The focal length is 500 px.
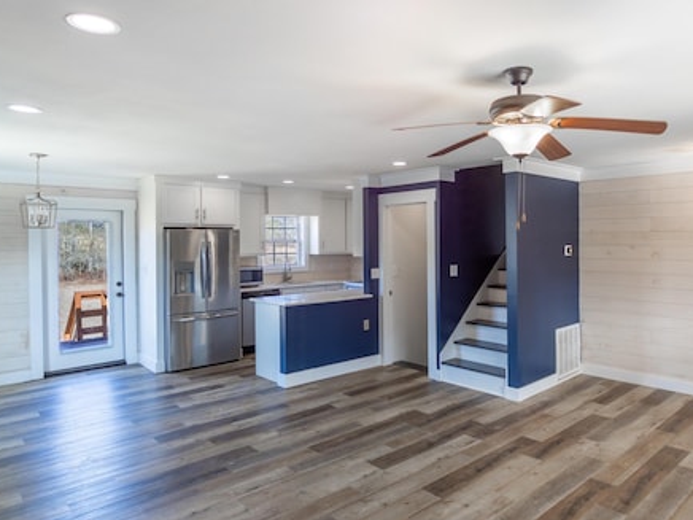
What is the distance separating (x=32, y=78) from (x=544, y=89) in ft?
7.98

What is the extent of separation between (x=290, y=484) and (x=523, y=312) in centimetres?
262

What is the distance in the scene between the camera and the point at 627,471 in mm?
3096

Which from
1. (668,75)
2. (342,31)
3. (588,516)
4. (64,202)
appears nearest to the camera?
(342,31)

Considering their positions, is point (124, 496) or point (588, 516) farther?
point (124, 496)

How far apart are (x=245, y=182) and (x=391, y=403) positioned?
3.67 meters

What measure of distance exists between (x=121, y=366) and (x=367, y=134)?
459 cm

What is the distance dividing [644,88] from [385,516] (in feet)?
8.73

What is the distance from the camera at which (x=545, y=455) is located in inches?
134

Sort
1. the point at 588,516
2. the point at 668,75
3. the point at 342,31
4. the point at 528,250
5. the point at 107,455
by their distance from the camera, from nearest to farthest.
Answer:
the point at 342,31 → the point at 668,75 → the point at 588,516 → the point at 107,455 → the point at 528,250

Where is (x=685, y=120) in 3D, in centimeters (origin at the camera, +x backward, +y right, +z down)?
(-297, 220, -91)

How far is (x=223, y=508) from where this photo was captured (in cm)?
300

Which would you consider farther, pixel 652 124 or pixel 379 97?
pixel 379 97

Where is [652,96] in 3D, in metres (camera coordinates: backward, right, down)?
(-2.46, 1.63, -0.87)

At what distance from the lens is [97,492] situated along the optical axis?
10.8ft

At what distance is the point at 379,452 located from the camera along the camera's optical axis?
11.8 ft

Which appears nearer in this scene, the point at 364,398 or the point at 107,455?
the point at 107,455

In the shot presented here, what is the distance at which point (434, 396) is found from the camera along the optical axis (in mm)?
4783

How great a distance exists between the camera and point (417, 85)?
7.84 feet

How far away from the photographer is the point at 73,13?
1.77 meters

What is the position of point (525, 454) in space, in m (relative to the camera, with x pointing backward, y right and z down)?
(-3.44, 1.28, 1.38)

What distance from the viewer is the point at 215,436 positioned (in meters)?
4.07

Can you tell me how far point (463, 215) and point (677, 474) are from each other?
325 cm
